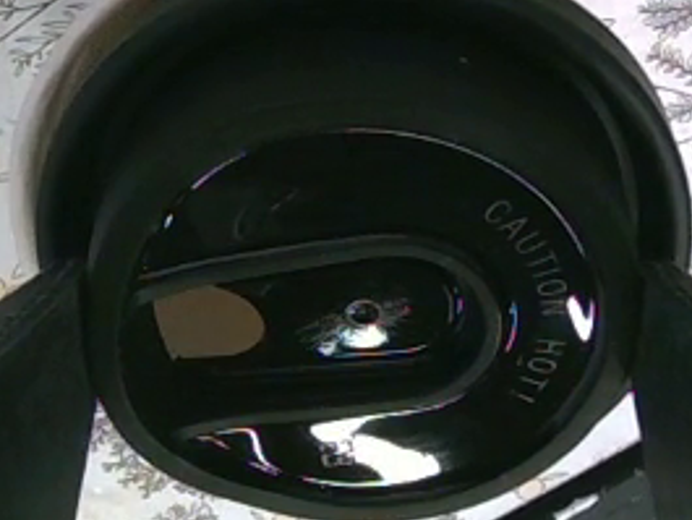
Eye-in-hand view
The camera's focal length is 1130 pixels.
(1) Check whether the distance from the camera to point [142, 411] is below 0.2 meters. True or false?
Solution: true
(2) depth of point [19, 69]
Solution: 0.27 meters
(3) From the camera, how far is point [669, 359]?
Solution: 0.13 meters
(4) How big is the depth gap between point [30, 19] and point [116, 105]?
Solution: 0.12 meters
